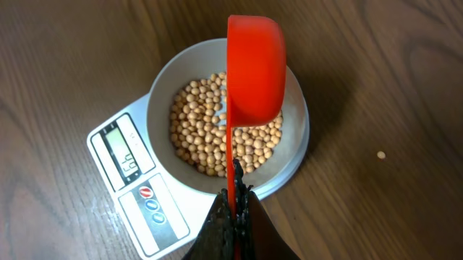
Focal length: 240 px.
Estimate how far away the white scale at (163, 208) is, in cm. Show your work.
True size ≈ 15.2 cm
Edge pixels: (110, 117), (188, 242)
Size in the image = sqrt((188 - 110)^2 + (242 - 117)^2) = 147 px
Distance from the camera = focal length * true size / size in the image = 240 * 15.2 / 147 = 24.8 cm
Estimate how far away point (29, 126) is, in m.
0.280
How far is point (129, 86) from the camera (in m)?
0.274
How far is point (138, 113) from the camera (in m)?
0.246
